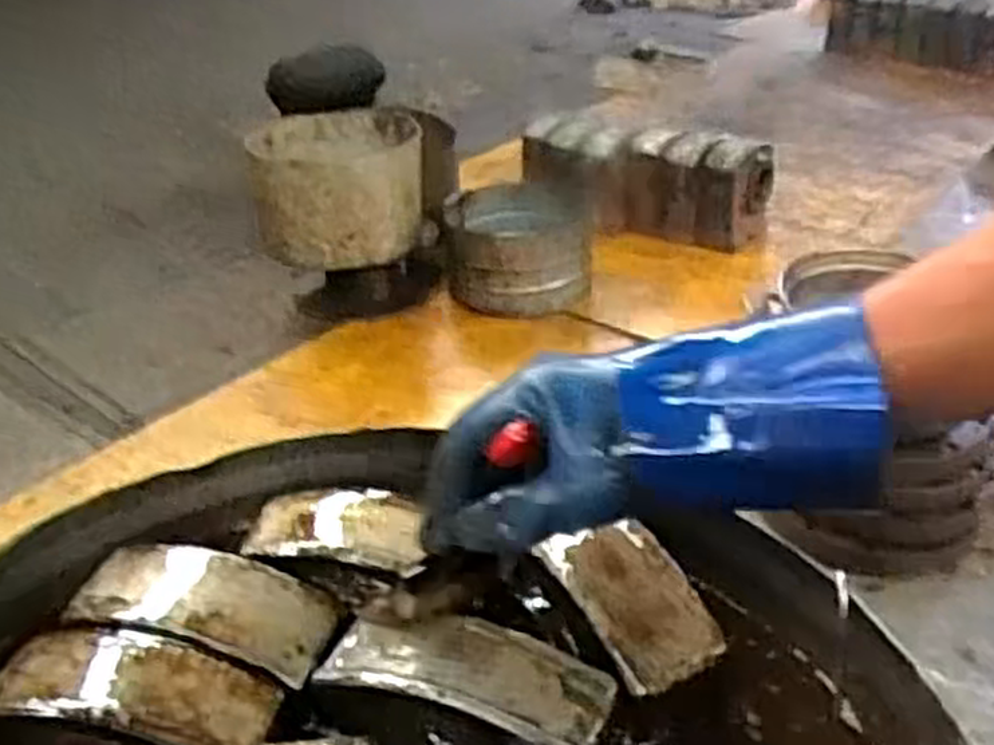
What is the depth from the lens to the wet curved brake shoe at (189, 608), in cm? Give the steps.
Opposite edges: (90, 576), (328, 644)
Real span across the line of sight ~ 14.4 cm
Apparent span = sqrt((328 - 90)**2 + (644 - 576)**2) = 248 px
Focal length ~ 1010 px
Depth = focal length * real span / apparent span = 1010 * 14.4 / 248 = 58.6 cm
